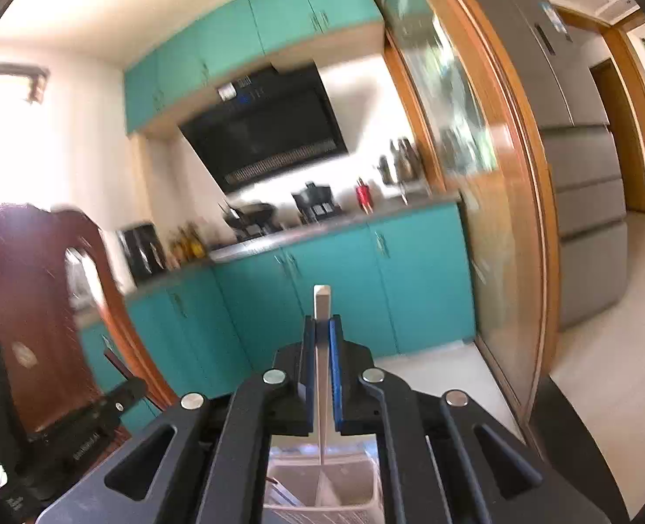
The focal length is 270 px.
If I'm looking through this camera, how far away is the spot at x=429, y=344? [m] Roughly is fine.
1.25 m.
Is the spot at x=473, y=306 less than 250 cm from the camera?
Yes.
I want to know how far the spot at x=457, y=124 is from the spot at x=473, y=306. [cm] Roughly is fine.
84 cm
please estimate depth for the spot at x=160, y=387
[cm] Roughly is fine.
That's 33 cm.
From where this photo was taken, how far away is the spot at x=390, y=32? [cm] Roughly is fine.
Depth: 108 cm.
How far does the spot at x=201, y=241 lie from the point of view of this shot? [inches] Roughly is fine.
71 in from the camera.
